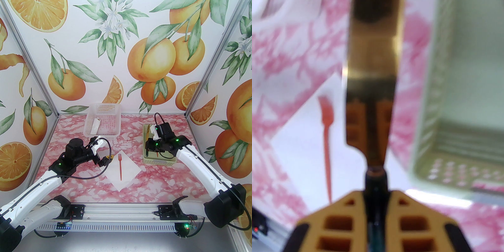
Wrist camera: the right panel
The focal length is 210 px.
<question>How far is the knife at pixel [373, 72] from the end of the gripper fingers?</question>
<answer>62 millimetres.</answer>
